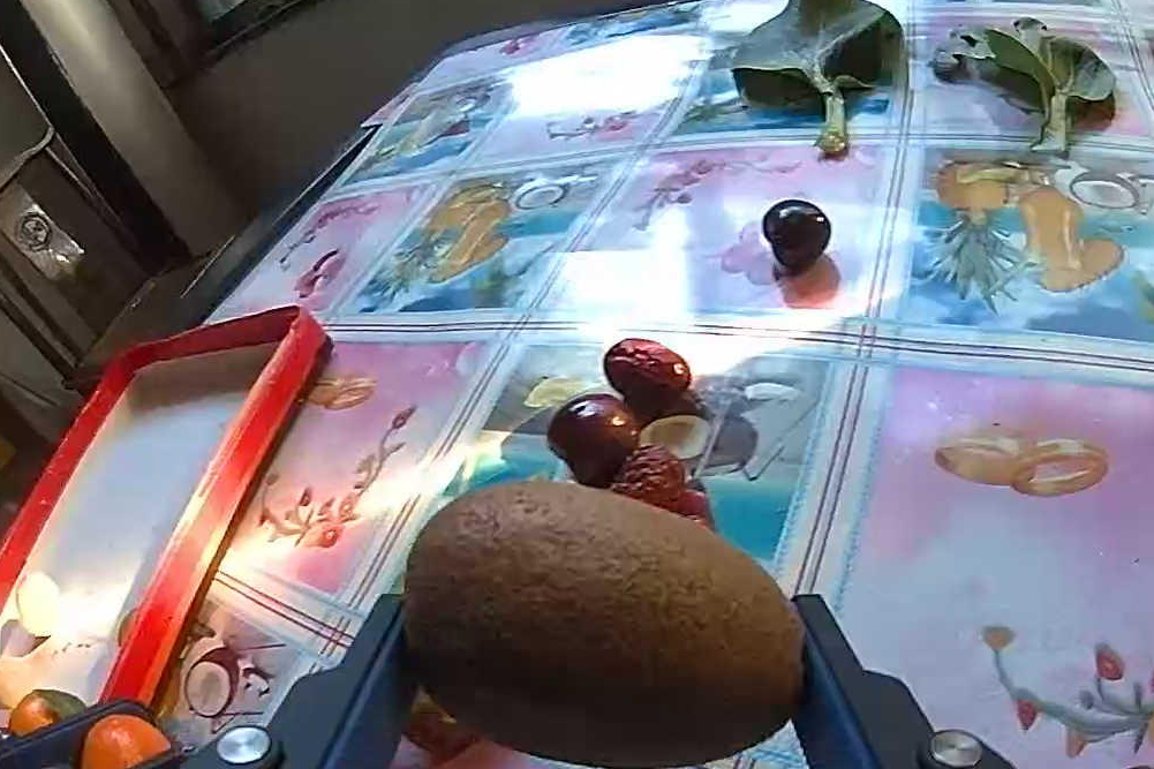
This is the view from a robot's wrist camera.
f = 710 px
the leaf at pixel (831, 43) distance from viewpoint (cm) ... 35.2
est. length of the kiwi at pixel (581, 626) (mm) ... 60
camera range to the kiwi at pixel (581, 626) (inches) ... 3.6
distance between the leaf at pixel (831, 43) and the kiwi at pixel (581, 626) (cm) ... 38.7
